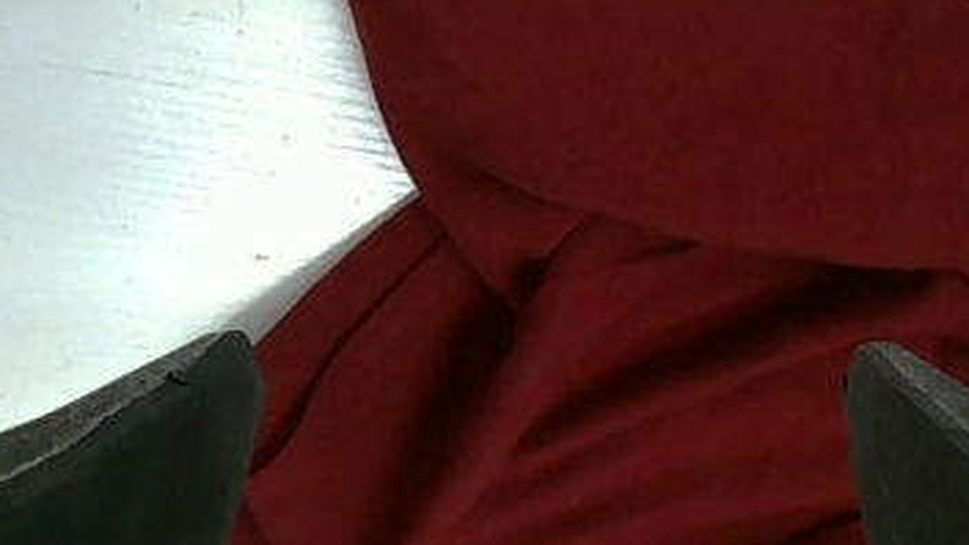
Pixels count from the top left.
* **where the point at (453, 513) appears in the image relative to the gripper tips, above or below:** Below.
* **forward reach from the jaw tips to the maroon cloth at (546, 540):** 4.6 cm.
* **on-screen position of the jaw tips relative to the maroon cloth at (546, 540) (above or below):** Above.
